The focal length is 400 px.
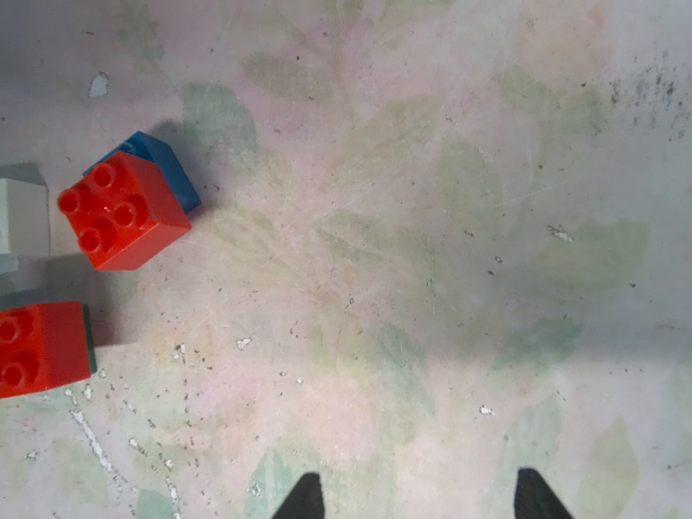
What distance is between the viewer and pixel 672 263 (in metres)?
0.151

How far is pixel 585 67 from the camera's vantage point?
0.161 metres

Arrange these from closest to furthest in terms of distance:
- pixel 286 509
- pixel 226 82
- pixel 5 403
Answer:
pixel 286 509, pixel 226 82, pixel 5 403

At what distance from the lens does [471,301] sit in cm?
17.1

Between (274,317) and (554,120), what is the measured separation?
0.151 metres

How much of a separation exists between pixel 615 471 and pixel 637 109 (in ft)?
0.475

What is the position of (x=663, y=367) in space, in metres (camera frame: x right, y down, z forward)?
(0.133, 0.042, 0.151)

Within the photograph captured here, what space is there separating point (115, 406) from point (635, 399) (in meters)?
0.239

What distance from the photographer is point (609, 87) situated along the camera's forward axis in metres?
0.158

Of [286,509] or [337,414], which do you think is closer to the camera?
[286,509]

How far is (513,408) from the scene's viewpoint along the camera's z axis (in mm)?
166

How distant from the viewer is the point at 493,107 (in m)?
0.171

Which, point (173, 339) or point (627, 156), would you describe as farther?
point (173, 339)

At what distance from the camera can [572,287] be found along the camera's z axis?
161 mm

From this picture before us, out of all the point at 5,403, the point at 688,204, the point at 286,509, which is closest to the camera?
the point at 286,509

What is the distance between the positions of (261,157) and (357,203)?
0.168 feet

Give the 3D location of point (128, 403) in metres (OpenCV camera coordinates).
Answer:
(-0.102, 0.064, 0.212)

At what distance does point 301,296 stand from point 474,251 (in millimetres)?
81

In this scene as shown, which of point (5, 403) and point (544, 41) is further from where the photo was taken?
point (5, 403)

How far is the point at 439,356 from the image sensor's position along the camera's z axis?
17.5cm

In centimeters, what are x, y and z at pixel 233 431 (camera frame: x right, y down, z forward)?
(-5.1, 7.5, 19.8)

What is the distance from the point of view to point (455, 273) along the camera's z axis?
17.4 cm

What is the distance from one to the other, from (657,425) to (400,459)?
110 mm
